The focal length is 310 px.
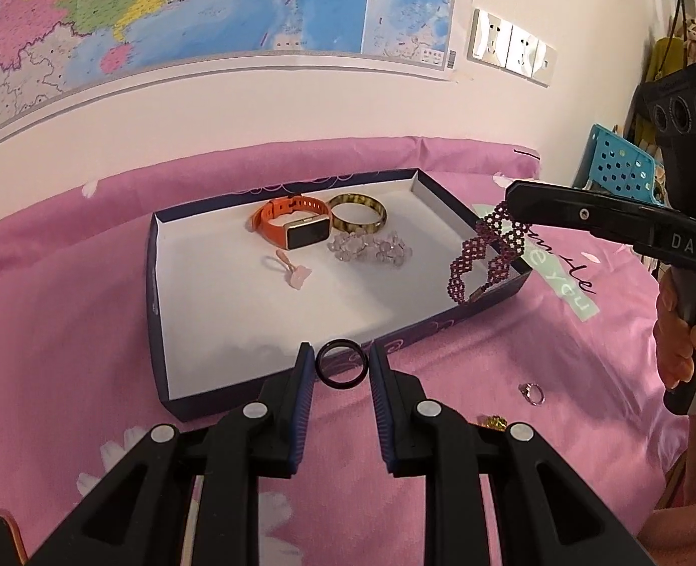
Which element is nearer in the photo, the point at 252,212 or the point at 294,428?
the point at 294,428

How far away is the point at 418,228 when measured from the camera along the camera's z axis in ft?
1.015

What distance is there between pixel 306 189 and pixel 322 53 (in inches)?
6.52

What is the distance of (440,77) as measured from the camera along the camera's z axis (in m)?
0.351

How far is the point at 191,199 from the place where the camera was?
1.001 ft

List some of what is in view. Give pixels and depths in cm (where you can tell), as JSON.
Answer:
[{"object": "pink bedspread", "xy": [61, 341]}, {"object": "tortoiseshell bangle", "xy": [357, 211]}, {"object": "silver ring", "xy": [531, 392]}, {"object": "small pink charm", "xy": [295, 272], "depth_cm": 23.7}, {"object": "box", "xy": [156, 301], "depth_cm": 18.2}, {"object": "orange watch", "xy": [293, 224], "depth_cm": 24.8}]

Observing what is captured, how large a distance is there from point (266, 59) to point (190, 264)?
229 millimetres

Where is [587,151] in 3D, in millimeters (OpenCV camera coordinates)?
(710, -377, 642)

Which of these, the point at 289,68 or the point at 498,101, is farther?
the point at 498,101

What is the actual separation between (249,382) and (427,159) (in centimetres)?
39.1

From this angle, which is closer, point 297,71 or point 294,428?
point 294,428

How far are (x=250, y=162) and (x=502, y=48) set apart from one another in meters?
0.428

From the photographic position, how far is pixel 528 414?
7.00 inches

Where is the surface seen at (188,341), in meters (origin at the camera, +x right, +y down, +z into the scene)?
(-0.108, 0.040, 0.187)

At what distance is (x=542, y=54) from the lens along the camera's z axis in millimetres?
364

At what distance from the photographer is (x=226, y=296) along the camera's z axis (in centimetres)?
21.9

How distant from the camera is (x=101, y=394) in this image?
0.479ft

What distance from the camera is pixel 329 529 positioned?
0.123 meters
